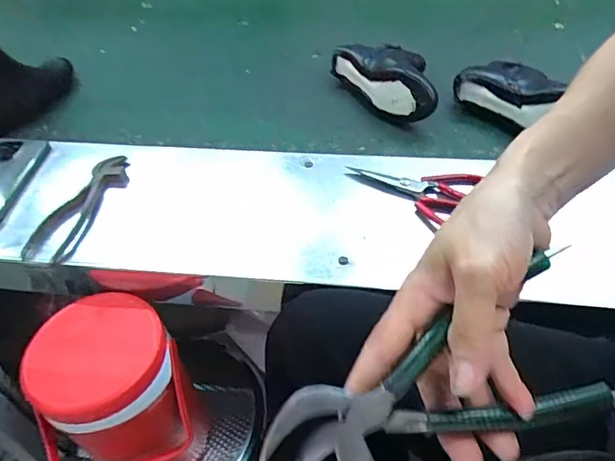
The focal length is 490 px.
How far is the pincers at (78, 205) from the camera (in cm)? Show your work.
Endpoints: (112, 157), (31, 261)
True size ~ 16.8 cm
Size in the image = sqrt((112 - 31)**2 + (261 - 157)**2) = 132 px
Depth = focal length * true size / size in the image = 490 * 16.8 / 132 = 62.4 cm
